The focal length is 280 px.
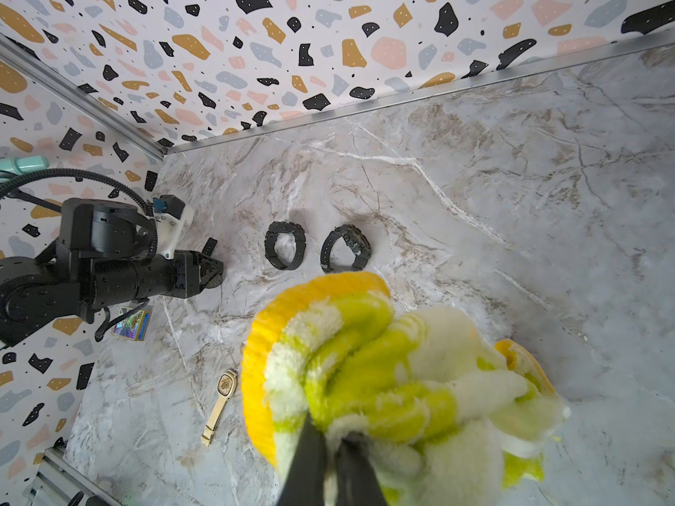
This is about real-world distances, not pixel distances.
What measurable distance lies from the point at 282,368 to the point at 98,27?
2.349 ft

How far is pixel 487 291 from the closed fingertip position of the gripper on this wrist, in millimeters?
326

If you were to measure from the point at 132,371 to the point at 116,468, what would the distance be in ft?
0.519

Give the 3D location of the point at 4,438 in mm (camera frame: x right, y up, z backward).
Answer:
(-686, -357, -568)

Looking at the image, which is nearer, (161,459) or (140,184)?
(161,459)

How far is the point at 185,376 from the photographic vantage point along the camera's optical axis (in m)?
0.518

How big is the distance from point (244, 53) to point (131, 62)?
248 mm

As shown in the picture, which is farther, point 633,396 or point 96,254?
point 96,254

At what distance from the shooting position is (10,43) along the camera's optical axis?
544 millimetres

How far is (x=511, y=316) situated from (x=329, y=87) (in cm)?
48.3

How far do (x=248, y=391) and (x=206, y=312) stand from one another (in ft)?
1.672

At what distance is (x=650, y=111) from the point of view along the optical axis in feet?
1.145

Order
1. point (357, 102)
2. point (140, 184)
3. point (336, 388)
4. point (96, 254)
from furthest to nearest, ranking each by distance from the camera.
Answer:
point (140, 184) → point (357, 102) → point (96, 254) → point (336, 388)

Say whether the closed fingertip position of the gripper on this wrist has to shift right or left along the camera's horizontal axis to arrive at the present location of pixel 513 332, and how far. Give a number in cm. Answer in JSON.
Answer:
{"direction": "right", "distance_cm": 20.7}

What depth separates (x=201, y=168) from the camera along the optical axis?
0.698 m

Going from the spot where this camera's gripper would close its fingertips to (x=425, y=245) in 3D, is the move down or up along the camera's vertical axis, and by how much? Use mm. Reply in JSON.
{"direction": "up", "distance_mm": 61}

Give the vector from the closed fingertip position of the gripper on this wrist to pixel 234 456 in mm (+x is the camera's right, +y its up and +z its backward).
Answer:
(-156, -241, -337)

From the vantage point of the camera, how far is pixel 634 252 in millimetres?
315

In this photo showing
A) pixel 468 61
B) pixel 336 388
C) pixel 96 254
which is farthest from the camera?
pixel 468 61

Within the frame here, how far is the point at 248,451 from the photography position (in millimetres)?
425

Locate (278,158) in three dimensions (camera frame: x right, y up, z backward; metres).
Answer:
(-0.125, 0.186, -0.592)

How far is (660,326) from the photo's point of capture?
29.0 cm

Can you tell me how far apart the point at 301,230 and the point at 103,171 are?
0.611m

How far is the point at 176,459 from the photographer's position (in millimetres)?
474

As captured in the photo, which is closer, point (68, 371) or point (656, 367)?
point (656, 367)

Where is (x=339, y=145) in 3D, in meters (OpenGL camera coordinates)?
(0.004, 0.190, -0.533)

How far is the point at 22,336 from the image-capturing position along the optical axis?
10.82 inches
